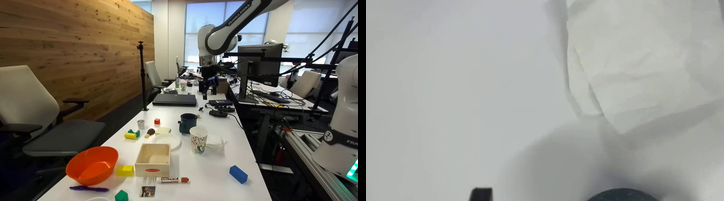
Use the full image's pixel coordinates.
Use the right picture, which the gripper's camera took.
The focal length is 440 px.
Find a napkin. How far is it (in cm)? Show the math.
Position in the image: (653, 38)
Opposite edges: (568, 64), (720, 11)
Apparent size = sqrt((720 - 568)^2 + (64 - 11)^2) = 161 px
Actual size ≈ 12.5 cm
Distance = focal length * actual size / apparent size = 440 * 12.5 / 161 = 34.2 cm
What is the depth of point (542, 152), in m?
0.398
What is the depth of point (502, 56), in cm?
38.2
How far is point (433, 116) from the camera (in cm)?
39.7
